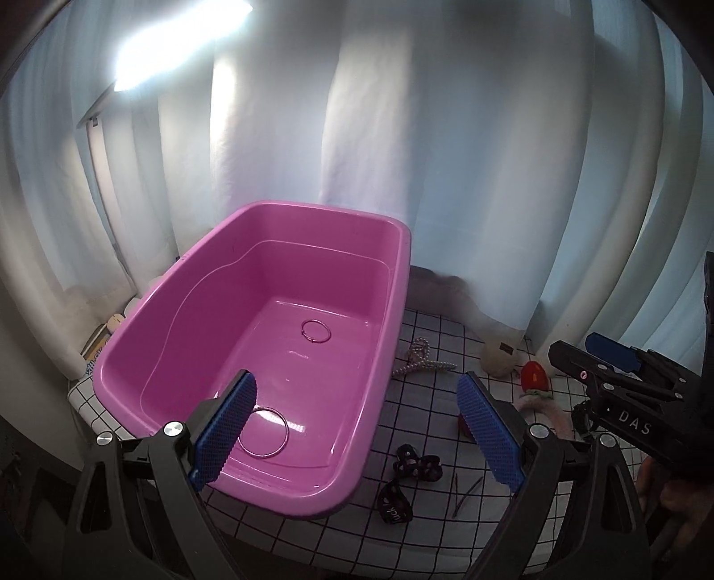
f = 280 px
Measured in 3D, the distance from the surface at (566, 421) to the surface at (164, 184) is 865 mm.
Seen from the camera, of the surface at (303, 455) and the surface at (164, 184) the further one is the surface at (164, 184).
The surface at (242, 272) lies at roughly 389 mm from the camera.
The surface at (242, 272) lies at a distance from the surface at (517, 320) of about 438 mm.
